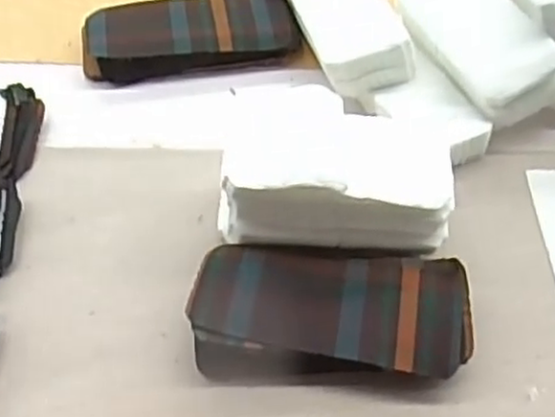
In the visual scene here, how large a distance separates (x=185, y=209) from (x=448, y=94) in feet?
0.75

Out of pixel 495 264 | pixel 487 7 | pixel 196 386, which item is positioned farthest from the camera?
pixel 487 7

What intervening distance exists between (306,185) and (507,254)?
0.17 meters

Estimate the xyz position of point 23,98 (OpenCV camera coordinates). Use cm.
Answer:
(-19.4, -8.4, 55.5)

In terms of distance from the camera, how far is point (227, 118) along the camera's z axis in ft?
1.87

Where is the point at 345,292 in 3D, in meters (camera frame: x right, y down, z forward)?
(0.044, 0.054, 0.453)

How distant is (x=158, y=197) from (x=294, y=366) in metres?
0.17

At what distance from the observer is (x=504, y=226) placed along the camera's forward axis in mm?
515

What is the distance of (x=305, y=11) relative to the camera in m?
0.58

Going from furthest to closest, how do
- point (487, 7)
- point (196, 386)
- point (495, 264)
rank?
point (487, 7) → point (495, 264) → point (196, 386)

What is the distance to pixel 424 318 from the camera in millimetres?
441

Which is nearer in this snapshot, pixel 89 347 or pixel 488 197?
pixel 89 347

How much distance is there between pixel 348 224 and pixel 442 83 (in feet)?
0.61

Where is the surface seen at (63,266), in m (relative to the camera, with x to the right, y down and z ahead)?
(-0.143, 0.039, 0.485)

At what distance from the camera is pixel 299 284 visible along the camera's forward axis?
457mm

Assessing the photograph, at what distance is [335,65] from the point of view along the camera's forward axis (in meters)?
0.54

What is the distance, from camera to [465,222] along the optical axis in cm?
51.3

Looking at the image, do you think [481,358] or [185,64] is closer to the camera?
[481,358]

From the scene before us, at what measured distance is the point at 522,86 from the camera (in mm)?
524

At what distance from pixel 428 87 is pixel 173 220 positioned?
0.757 feet

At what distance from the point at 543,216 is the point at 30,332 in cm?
36.4

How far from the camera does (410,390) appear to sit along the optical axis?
1.411 ft

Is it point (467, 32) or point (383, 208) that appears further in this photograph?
point (467, 32)
